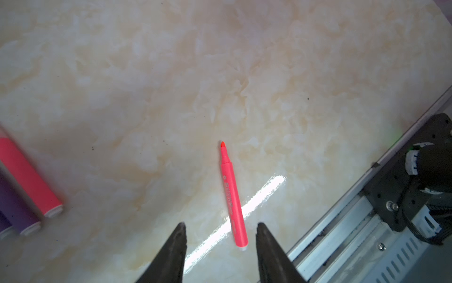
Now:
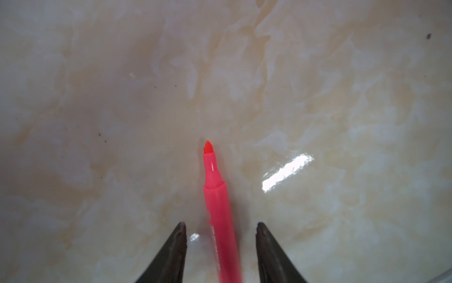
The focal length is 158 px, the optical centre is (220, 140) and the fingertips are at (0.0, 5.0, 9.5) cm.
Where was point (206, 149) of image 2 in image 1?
[221, 145]
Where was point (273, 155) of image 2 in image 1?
[252, 148]
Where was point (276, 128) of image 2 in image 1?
[252, 136]
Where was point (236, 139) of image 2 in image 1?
[234, 141]
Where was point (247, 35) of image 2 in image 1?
[237, 95]
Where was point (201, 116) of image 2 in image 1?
[218, 130]
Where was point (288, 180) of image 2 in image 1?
[260, 160]
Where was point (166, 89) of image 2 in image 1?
[200, 118]
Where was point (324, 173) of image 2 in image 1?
[276, 156]
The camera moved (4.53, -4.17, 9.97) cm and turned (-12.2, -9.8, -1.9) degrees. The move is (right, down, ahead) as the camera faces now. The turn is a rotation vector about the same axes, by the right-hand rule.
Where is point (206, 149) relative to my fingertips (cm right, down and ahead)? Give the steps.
Same point in image 1: (221, 145)
Lens distortion: small
Without the rotation = (221, 145) rotated by (12.2, 9.8, 1.9) degrees = (249, 111)
Shift in x = 249 - 206 = 43 px
Pixels from centre = 249 - 220 = 29 px
Depth = (focal length * move right - pixels from centre * move ahead) / shift = (158 * 4.53 - 29 * 9.97) / 43 = (715.74 - 289.13) / 43 = 426.61 / 43 = 9.9 cm
Right of the camera = (x - centre x) * depth / focal length = (206 - 220) * 9.9 / 158 = -0.9 cm
Down from the camera = (y - centre y) * depth / focal length = (149 - 140) * 9.9 / 158 = 0.6 cm
From the fingertips = (right, down, depth) - fingertips = (-0.9, 0.6, 9.9) - (0.0, 5.0, 9.5) = (-0.9, -4.4, 0.4) cm
Between the fingers? no
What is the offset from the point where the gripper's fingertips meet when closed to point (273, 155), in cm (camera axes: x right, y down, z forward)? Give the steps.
Same point in image 1: (252, 148)
Lens distortion: small
Without the rotation = (252, 148) rotated by (12.2, 9.8, 1.9) degrees = (282, 115)
Shift in y = 115 - 155 = -40 px
Pixels from centre = 115 - 140 = -25 px
Depth = (focal length * move down - pixels from centre * move ahead) / shift = (158 * (-4.17) - (-25) * 9.97) / (-40) = (-658.86 - (-249.25)) / (-40) = -409.61 / (-40) = 10.2 cm
Right of the camera = (x - centre x) * depth / focal length = (273 - 220) * 10.2 / 158 = 3.4 cm
Down from the camera = (y - centre y) * depth / focal length = (155 - 140) * 10.2 / 158 = 1.0 cm
From the fingertips = (right, down, depth) - fingertips = (3.4, 1.0, 10.2) - (0.0, 5.0, 9.5) = (3.4, -4.0, 0.7) cm
Between the fingers? no
